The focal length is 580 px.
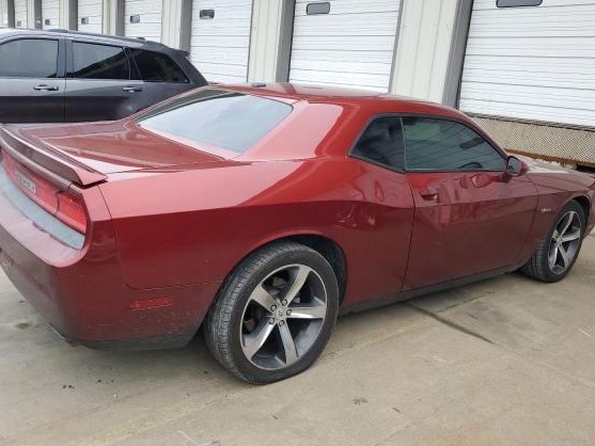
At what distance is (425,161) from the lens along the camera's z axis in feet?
11.2

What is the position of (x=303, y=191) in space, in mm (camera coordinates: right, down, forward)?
(30, -150, 2729)

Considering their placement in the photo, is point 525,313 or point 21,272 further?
point 525,313

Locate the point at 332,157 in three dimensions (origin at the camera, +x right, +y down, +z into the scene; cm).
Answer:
(18, -34, 293)

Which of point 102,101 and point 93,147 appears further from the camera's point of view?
point 102,101

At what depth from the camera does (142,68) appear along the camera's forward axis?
6.63 metres

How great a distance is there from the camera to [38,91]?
5857mm

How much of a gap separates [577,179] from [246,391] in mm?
3242

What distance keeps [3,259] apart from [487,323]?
2.89m

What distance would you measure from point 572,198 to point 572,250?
53cm

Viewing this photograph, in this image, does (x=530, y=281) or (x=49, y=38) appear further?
(x=49, y=38)

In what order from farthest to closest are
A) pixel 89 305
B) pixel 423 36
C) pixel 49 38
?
pixel 423 36
pixel 49 38
pixel 89 305

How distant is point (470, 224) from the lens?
3.58 meters

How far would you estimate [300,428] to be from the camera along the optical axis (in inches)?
98.7

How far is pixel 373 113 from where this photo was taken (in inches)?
126

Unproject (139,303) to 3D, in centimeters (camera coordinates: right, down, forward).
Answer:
(-65, 33, 235)

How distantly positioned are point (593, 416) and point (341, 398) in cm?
123

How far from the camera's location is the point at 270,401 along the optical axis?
268 cm

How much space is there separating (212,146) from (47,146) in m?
0.78

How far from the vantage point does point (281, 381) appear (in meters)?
2.86

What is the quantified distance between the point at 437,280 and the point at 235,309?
1.56m

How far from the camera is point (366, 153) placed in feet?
10.2

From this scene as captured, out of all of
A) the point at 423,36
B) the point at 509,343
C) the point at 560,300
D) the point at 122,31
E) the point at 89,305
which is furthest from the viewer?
the point at 122,31
